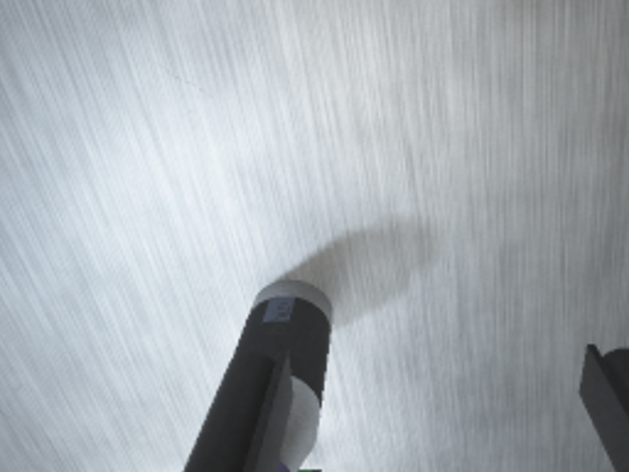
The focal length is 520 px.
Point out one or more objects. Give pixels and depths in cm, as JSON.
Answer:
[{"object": "bottle", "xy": [305, 335], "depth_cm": 24.2}]

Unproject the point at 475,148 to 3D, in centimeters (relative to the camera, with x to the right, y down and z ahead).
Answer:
(7.6, -4.1, 23.2)

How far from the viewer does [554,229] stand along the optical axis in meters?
0.25

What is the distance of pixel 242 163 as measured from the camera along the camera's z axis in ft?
0.82

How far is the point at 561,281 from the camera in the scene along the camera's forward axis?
0.26 meters

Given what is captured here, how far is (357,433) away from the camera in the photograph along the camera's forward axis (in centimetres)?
32.5

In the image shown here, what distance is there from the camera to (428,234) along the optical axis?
0.840ft

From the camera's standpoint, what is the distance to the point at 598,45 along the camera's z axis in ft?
0.67

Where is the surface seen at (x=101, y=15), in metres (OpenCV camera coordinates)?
(-0.085, -0.091, 0.227)

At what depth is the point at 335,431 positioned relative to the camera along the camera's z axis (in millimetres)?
326

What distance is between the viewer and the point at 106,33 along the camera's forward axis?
230mm
